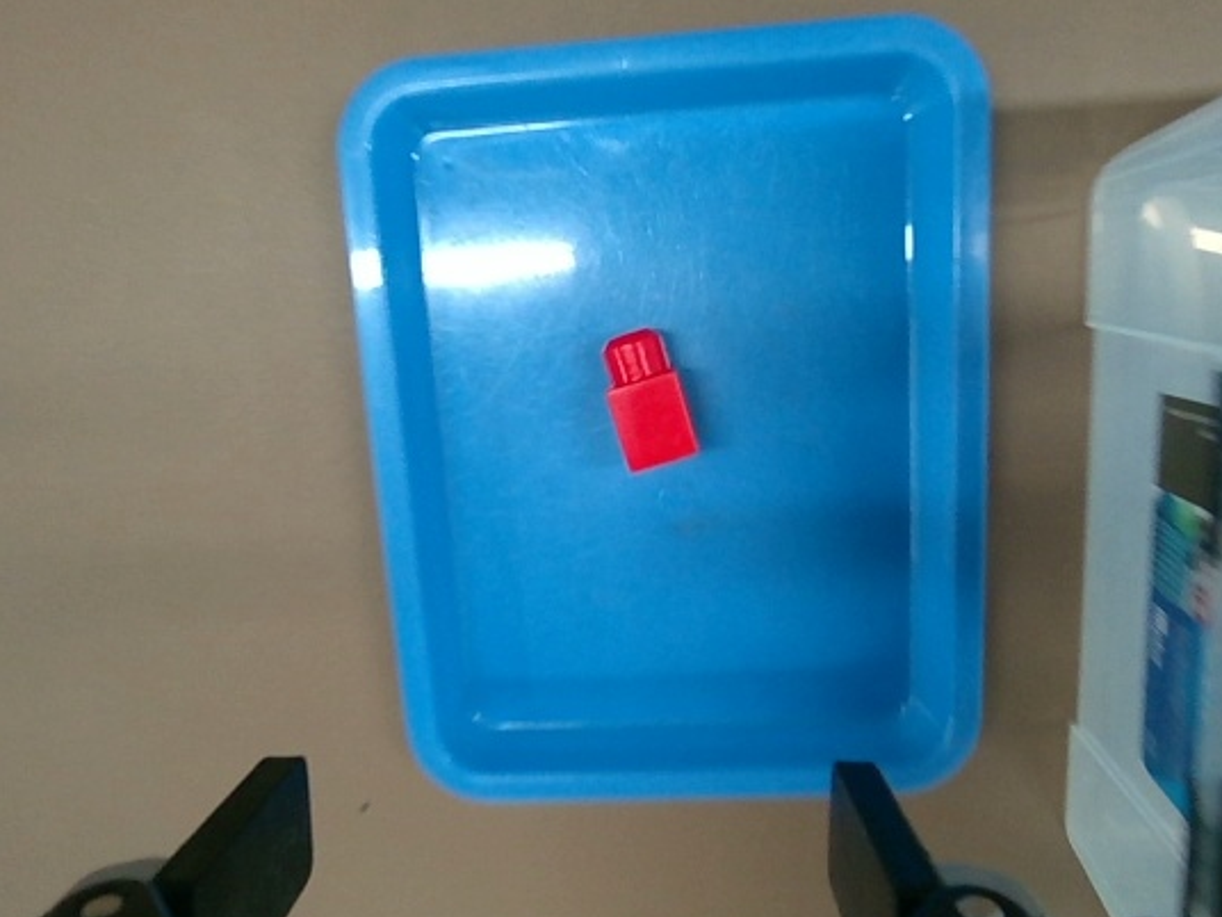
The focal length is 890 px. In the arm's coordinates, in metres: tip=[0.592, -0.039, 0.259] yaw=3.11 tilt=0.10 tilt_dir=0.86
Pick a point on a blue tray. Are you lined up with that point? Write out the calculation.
Blue tray: pixel (573, 676)
Where the gripper would land: (637, 523)
Error right in the picture ≈ -0.033 m
Error up in the picture ≈ -0.076 m
Picture right, in the arm's axes = (cos(yaw), sin(yaw)) = (cos(3.11), sin(3.11)) = (-1.000, 0.032)
Picture up, in the arm's axes = (-sin(yaw), cos(yaw)) = (-0.032, -1.000)
Move = error right × picture right + error up × picture up = -0.033 × (-1.000, 0.032) + (-0.076) × (-0.032, -1.000) = (0.035, 0.075) m
Goal = tip + move = (0.592, -0.039) + (0.035, 0.075) = (0.627, 0.036) m
Length of the move = √(0.035² + 0.075²) = 0.083 m
Lined up (within 0.02 m)? 0.083 ≥ 0.02, so no
